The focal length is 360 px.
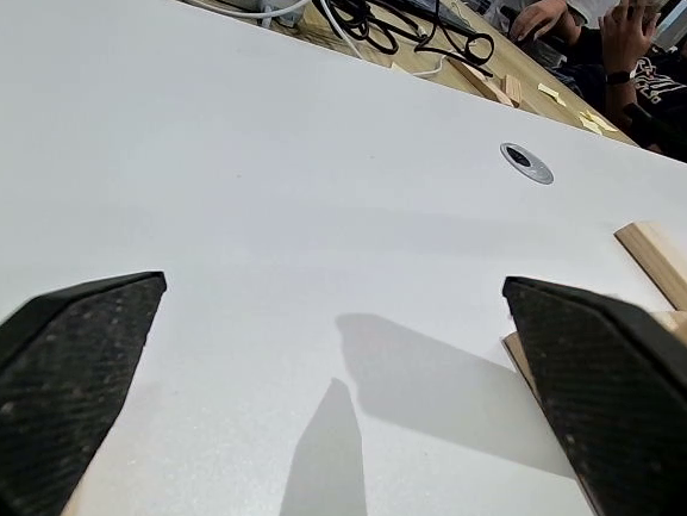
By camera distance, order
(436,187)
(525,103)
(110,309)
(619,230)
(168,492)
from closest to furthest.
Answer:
(110,309), (168,492), (436,187), (619,230), (525,103)

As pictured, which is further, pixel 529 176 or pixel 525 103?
pixel 525 103

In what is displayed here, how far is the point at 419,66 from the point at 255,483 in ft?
1.583

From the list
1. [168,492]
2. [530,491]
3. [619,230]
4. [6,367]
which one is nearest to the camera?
[6,367]

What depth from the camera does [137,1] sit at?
10.29 inches

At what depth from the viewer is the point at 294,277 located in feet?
0.521

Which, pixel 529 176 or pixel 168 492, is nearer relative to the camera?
pixel 168 492

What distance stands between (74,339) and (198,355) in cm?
6.0

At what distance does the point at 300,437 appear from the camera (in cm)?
11.7

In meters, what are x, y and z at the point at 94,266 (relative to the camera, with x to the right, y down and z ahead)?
(-0.089, 0.003, 0.127)

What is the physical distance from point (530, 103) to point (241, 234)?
1.848ft

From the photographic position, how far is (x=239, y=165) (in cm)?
19.3

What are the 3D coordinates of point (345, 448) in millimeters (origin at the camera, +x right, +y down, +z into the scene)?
(1, 65, 120)

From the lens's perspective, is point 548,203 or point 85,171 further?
point 548,203

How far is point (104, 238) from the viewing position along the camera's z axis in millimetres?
135

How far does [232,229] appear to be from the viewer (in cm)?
16.2

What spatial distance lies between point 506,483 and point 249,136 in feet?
0.690

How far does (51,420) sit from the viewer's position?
0.192ft

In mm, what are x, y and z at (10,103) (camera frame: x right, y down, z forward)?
(-149, -69, 159)

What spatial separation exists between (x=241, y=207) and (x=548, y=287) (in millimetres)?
135

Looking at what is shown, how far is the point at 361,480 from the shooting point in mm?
116

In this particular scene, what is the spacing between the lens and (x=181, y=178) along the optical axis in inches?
6.71

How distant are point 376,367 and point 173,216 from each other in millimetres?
107
